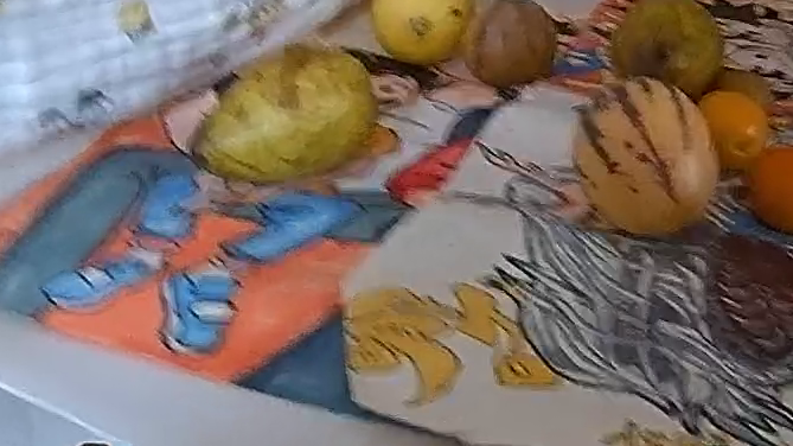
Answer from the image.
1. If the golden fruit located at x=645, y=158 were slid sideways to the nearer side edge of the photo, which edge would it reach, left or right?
right
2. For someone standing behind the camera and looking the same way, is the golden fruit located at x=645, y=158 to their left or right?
right
